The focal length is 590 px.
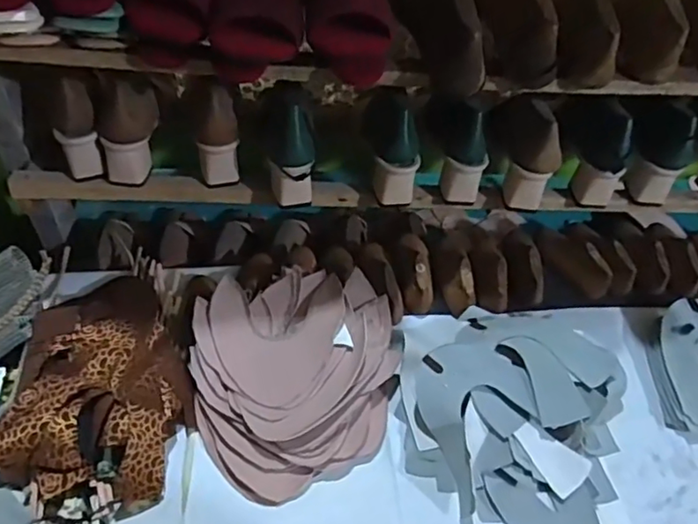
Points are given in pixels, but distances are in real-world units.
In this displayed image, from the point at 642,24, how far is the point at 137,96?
0.578 m

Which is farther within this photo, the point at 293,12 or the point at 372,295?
the point at 372,295

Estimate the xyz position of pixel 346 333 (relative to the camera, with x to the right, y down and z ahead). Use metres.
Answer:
(-0.003, 0.083, 0.684)

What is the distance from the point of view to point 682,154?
2.536 ft

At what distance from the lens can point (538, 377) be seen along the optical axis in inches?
27.00

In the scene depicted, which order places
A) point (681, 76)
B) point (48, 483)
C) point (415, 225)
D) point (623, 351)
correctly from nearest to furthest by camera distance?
point (48, 483), point (681, 76), point (623, 351), point (415, 225)

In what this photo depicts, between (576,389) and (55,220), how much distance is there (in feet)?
2.552

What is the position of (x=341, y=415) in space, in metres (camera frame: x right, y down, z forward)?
(-0.009, 0.169, 0.646)

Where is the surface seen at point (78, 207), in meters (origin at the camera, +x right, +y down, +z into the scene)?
(-0.482, -0.097, 1.039)

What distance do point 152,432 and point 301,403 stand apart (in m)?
0.159

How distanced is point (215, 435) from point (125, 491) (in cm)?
10.7

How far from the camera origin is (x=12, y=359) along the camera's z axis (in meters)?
0.652

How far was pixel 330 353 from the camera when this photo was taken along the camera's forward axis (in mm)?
671

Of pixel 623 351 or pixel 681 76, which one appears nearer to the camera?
pixel 681 76

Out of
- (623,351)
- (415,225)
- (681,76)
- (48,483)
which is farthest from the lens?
(415,225)

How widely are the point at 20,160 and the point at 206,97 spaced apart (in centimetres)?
29.7

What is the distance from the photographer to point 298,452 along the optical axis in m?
0.628

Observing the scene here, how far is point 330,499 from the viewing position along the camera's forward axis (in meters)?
0.628

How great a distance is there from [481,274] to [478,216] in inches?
13.78

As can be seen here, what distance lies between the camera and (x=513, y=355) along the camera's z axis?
2.298 feet

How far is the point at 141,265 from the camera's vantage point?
2.639 feet

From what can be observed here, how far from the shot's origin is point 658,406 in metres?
0.736

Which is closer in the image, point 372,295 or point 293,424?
point 293,424
